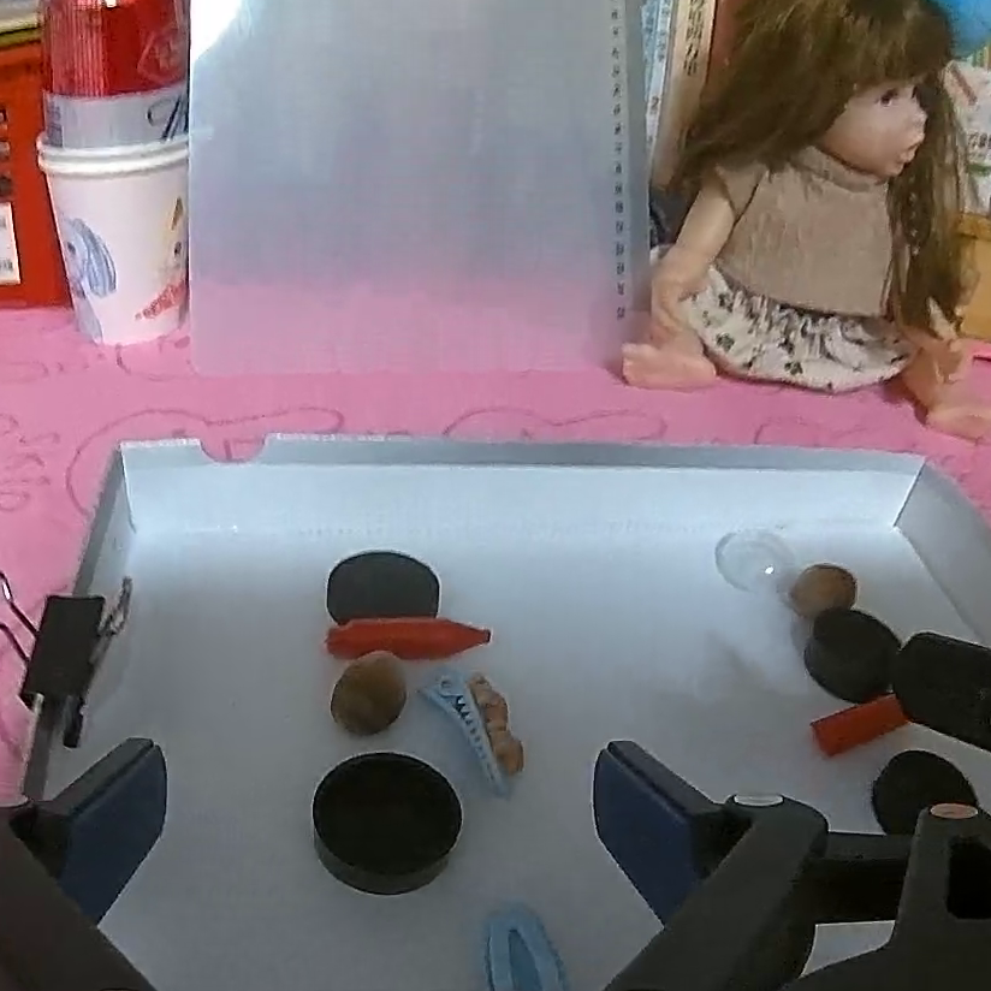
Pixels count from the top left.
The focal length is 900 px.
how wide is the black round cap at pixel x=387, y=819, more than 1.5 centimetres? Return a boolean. true
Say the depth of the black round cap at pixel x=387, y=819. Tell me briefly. Approximately 20 centimetres.
